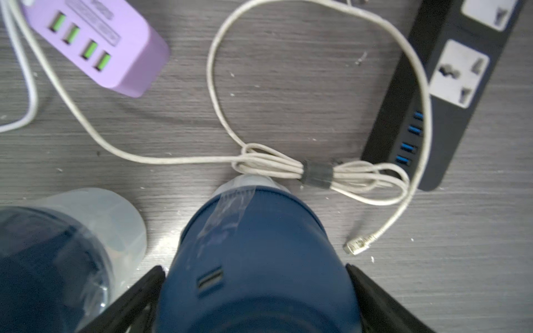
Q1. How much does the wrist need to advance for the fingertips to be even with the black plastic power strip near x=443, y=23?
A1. 90 mm

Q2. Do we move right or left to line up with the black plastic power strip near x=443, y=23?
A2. right

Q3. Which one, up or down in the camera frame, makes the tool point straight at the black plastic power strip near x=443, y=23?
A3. up

